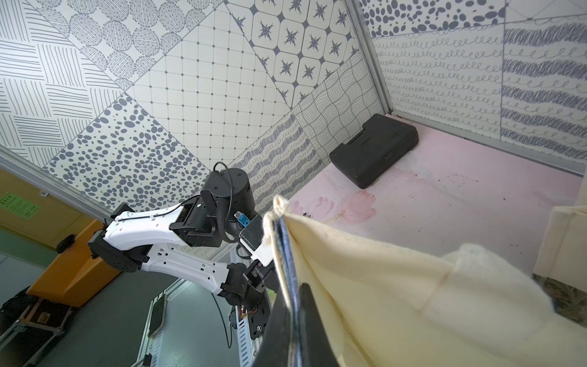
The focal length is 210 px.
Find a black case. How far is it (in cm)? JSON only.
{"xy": [386, 139], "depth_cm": 64.2}
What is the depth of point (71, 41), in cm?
48.6
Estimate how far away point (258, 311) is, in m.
0.601
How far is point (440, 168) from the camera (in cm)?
55.5
